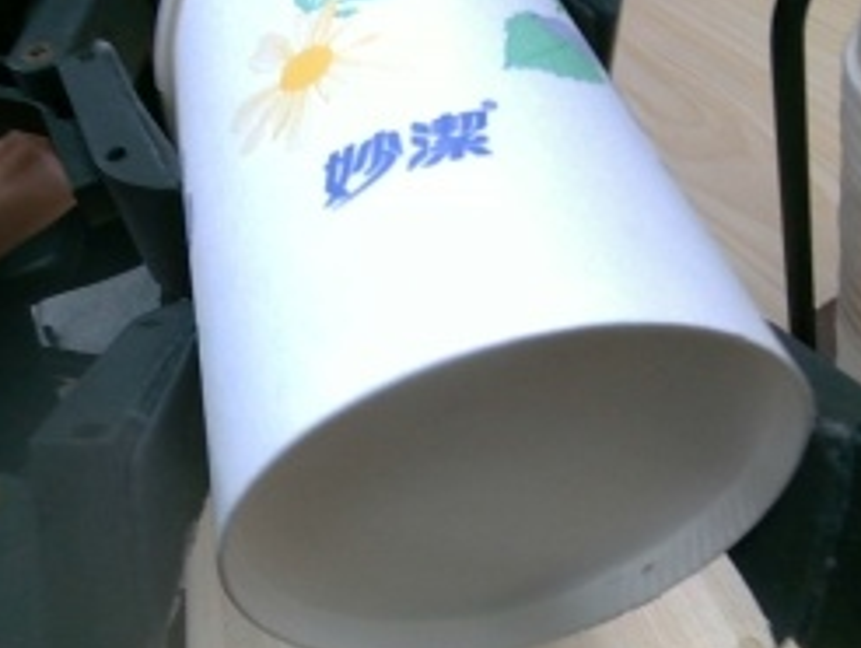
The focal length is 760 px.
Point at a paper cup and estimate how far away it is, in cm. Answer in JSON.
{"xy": [512, 397], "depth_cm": 5.7}
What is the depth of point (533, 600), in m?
0.081
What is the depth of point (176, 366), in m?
0.078
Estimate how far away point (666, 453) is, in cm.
6.6
